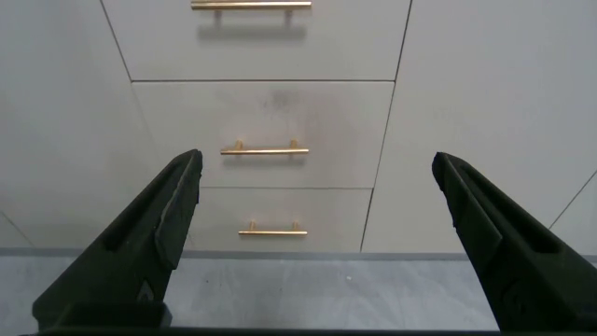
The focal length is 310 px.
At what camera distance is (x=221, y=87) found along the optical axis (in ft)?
1.589

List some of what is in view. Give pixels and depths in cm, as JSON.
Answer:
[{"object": "drawers", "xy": [261, 121], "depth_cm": 52.8}]

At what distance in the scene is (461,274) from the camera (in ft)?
2.520

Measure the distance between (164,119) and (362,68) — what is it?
1.112 feet

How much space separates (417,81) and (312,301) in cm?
53.2

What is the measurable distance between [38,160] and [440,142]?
0.768 metres

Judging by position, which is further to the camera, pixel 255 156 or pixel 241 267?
pixel 241 267

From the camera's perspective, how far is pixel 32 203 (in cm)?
67.8

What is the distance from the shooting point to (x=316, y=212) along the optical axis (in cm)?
68.8

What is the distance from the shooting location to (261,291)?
739 millimetres

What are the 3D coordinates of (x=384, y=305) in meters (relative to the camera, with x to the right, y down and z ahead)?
(0.207, 0.322, 0.708)

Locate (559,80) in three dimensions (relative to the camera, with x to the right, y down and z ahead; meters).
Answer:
(0.417, -0.137, 0.479)

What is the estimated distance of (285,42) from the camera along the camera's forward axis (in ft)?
1.446

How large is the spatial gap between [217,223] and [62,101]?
14.99 inches

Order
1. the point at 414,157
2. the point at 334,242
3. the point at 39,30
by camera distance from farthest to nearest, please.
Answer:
the point at 334,242 > the point at 414,157 > the point at 39,30

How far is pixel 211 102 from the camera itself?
1.647 feet

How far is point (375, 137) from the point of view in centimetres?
55.0
